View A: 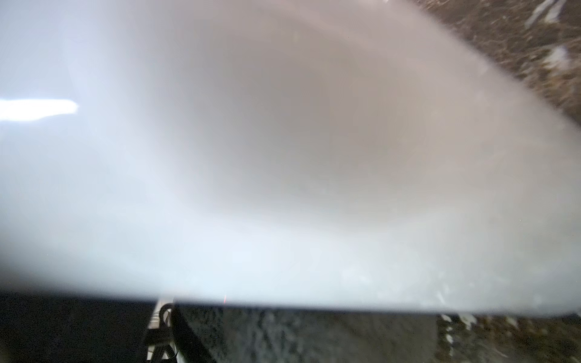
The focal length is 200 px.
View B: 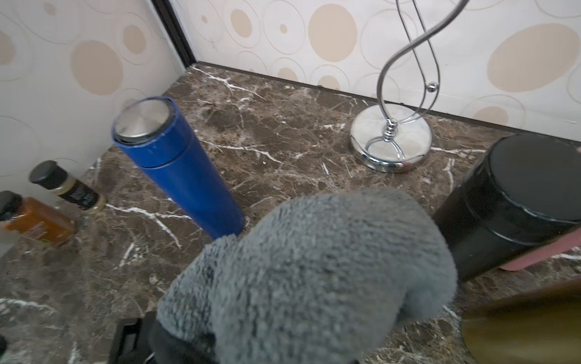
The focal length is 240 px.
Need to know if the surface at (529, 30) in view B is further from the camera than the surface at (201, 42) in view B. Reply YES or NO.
NO
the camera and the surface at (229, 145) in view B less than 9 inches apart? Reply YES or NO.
NO
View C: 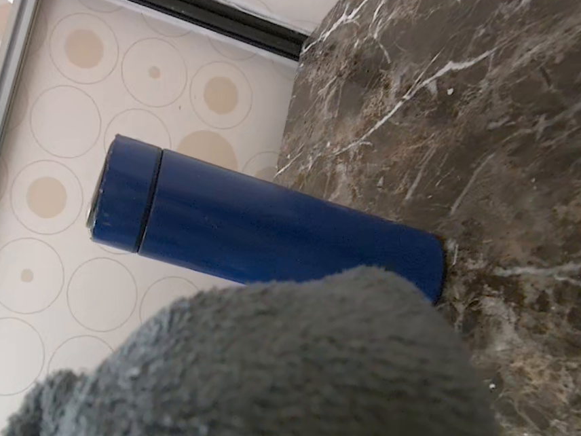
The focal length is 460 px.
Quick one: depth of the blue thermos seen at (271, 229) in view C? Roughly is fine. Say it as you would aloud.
eleven inches
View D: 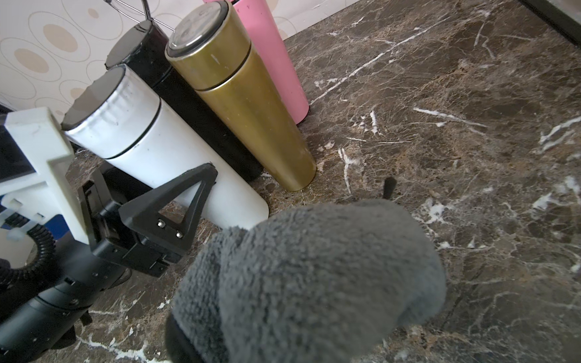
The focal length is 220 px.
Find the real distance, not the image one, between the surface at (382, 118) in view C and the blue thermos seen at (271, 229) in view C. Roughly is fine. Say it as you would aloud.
eight inches
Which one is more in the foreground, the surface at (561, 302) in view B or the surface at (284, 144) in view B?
the surface at (561, 302) in view B
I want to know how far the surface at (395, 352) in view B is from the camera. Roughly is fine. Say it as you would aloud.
eleven inches
